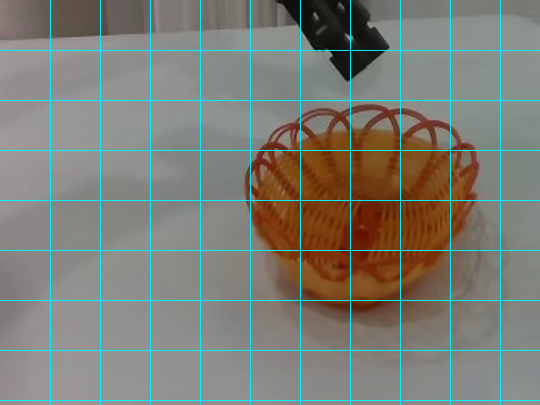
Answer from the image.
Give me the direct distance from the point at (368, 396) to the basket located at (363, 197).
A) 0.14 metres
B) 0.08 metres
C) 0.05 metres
A)
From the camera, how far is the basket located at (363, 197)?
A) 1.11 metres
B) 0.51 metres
B)
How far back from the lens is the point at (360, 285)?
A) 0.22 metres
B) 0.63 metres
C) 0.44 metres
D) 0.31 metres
C)
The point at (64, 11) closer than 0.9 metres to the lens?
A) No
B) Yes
A)
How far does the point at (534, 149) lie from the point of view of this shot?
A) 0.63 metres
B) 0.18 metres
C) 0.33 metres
A)
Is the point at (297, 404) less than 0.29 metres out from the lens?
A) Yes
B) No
B)
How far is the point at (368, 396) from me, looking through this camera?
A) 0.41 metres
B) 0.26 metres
A)
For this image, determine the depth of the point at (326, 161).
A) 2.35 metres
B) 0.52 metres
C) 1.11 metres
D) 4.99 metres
B)
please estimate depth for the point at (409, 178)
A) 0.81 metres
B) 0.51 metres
B)
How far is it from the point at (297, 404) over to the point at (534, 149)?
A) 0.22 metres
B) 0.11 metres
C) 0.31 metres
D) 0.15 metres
C)
